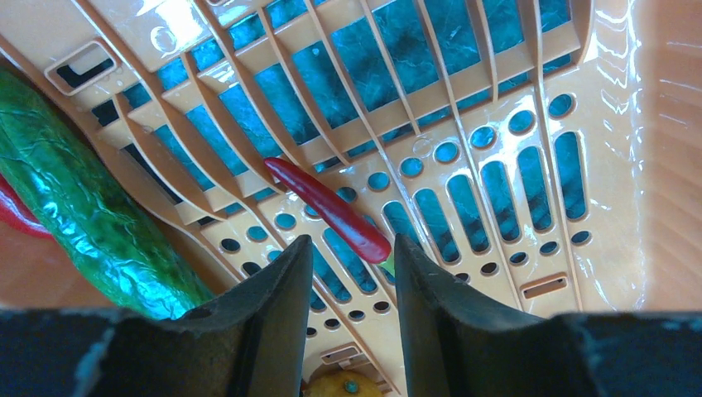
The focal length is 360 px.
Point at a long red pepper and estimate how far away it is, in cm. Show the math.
Pixel: (359, 233)
Edges: (320, 215), (338, 196)
Size in pixels = √((338 - 320)² + (215 - 196)²) = 26 px
Physical size ≈ 1.1 cm
Depth = focal length · physical size / size in pixels = 360 · 1.1 / 26 = 15.2 cm
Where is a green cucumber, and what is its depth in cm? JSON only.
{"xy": [112, 241], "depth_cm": 12.9}
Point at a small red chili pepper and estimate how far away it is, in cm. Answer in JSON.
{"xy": [16, 214], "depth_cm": 13.1}
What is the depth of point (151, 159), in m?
0.135
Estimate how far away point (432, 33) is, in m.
0.119
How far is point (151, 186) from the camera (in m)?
0.151
